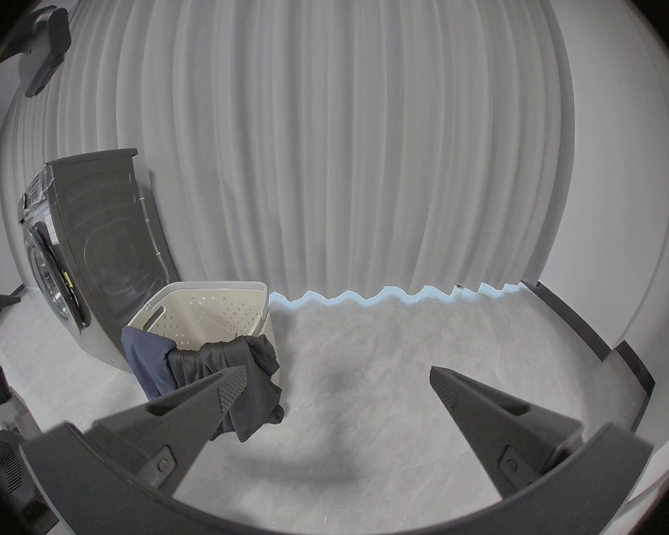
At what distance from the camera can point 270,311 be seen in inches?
38.38

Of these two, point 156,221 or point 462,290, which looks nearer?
point 156,221

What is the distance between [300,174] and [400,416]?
941mm

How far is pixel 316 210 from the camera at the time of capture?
0.842 meters

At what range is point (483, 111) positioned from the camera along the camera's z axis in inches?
22.90

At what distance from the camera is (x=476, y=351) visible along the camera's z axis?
708mm

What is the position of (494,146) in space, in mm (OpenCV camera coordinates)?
(742, -566, 679)

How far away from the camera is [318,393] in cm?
59.5

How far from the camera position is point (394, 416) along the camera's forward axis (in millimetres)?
518

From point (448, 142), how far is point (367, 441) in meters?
1.094

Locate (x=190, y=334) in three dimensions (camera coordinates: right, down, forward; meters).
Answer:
(-0.528, 0.247, 0.610)

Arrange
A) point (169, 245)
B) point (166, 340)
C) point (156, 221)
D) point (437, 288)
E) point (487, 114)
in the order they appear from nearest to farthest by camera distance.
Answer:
point (166, 340) < point (487, 114) < point (156, 221) < point (169, 245) < point (437, 288)

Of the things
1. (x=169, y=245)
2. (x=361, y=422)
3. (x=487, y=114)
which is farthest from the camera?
(x=169, y=245)

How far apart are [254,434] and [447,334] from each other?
2.808 ft

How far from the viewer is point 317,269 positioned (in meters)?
0.964

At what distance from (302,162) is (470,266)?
1017mm

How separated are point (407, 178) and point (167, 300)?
99.6cm

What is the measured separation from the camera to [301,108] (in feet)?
2.086

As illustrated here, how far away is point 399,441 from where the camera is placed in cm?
44.2

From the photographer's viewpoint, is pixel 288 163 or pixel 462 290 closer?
pixel 288 163

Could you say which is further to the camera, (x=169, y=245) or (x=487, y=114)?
(x=169, y=245)

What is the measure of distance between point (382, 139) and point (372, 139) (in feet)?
0.134

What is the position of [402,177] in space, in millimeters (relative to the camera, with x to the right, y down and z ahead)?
(281, -371, 753)
